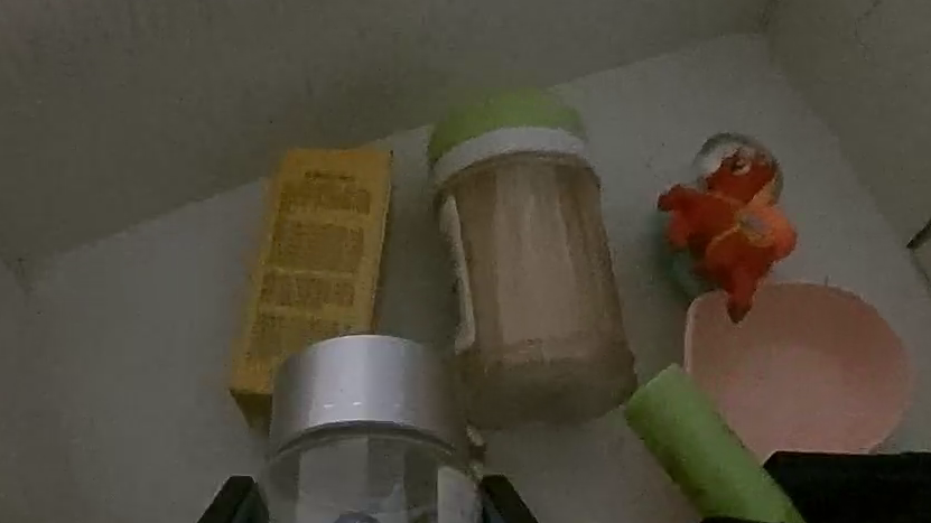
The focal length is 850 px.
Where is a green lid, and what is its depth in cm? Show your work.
Position in the image: (509, 108)
Endpoints: (430, 134), (574, 109)
Span in pixels = √((574 − 430)² + (134 − 109)²) = 146 px
Actual span ≈ 3.8 cm
Depth = focal length × actual span / span in pixels = 850 × 3.8 / 146 = 22.1 cm
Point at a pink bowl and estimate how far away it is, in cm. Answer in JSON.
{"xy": [813, 371], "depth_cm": 19.9}
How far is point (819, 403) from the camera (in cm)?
19.5
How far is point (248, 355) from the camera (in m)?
0.193
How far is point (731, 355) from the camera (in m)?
0.200
